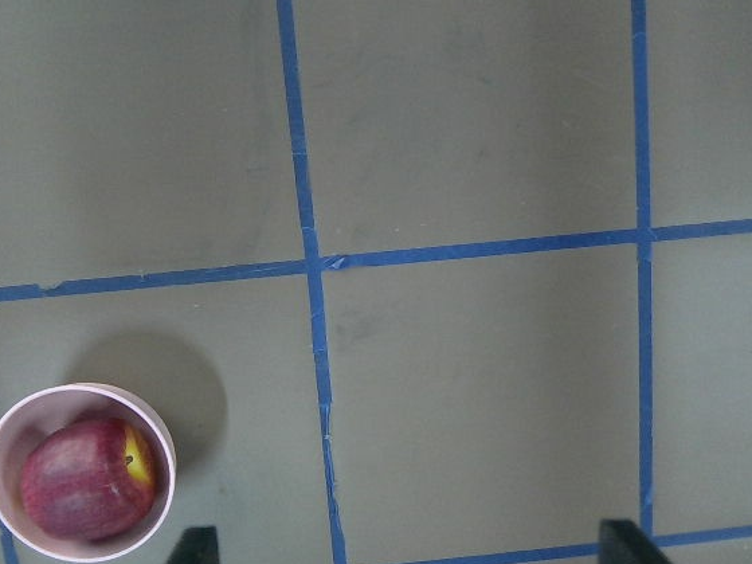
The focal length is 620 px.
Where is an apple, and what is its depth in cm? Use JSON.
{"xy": [89, 480], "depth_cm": 38.2}
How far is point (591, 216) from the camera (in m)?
0.434
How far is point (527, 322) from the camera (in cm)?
44.4
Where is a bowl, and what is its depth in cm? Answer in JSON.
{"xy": [53, 408], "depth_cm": 42.3}
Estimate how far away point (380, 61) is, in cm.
41.1
